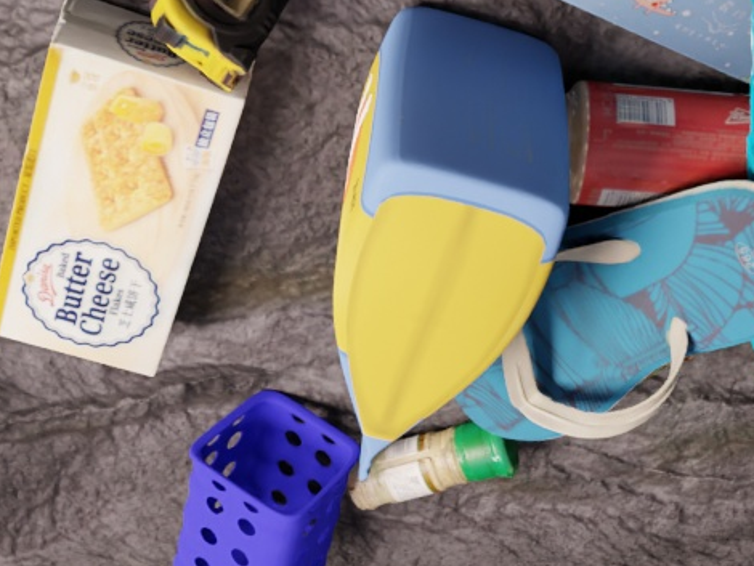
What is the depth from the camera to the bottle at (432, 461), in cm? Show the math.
Edge pixels: (350, 489), (514, 450)
Real size across the line of sight ≈ 11.0 cm
Apparent size = √((514 - 350)² + (489 - 450)²) = 169 px
Focal length ≈ 1470 px
Depth = focal length × real size / apparent size = 1470 × 11.0 / 169 = 95.7 cm
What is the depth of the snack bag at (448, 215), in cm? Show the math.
Edge pixels: (440, 8), (362, 480)
Real size across the line of sight ≈ 25.4 cm
Apparent size = √((440 - 362)² + (480 - 8)²) = 478 px
Depth = focal length × real size / apparent size = 1470 × 25.4 / 478 = 78.1 cm
